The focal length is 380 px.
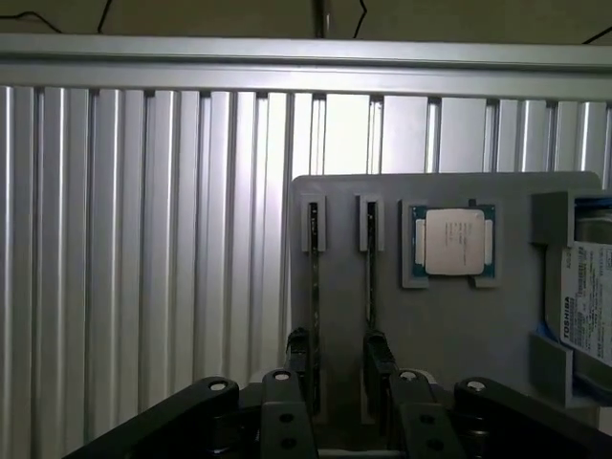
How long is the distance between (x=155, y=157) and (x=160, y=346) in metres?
0.134

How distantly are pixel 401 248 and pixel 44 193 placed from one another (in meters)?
0.255

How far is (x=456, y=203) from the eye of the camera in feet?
0.816

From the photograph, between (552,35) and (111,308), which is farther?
(552,35)

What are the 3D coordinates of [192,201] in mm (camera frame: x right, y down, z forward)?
(-79, -23, 264)

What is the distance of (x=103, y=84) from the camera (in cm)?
26.5

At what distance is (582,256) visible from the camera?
206 mm

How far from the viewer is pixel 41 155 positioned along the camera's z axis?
268 millimetres

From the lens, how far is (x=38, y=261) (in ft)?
0.882

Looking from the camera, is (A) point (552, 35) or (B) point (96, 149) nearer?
(B) point (96, 149)

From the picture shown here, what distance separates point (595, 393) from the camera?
8.09 inches

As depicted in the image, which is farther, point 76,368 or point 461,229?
point 76,368

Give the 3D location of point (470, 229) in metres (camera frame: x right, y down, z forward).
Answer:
(0.105, -0.002, 0.237)

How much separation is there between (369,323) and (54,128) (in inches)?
10.24

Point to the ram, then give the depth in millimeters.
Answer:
(314,277), 244 millimeters

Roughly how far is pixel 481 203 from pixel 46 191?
301mm

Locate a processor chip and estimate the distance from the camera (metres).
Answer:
(455, 241), 0.237 metres

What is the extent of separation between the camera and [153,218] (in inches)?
10.45

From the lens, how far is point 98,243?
0.876ft
